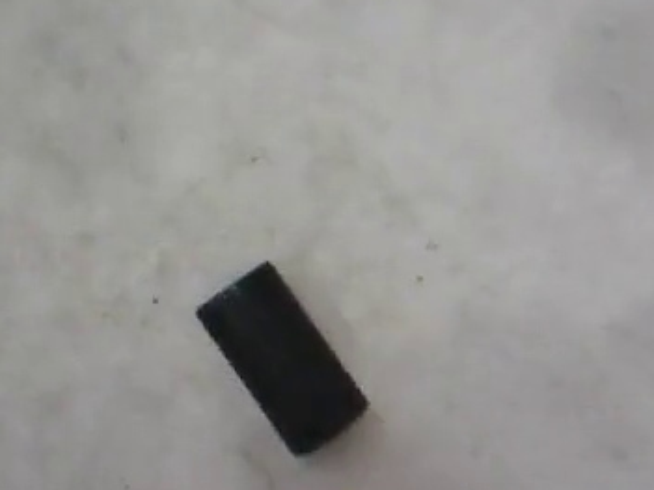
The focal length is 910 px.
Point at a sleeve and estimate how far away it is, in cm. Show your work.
Position in the image: (282, 356)
Endpoints: (230, 283), (336, 436)
Size in the image = sqrt((336 - 230)^2 + (436 - 283)^2) = 186 px
True size: about 3.7 cm
Depth = focal length * true size / size in the image = 910 * 3.7 / 186 = 18.1 cm
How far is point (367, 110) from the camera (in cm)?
18.5
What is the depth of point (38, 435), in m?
0.190
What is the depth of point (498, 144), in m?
0.186
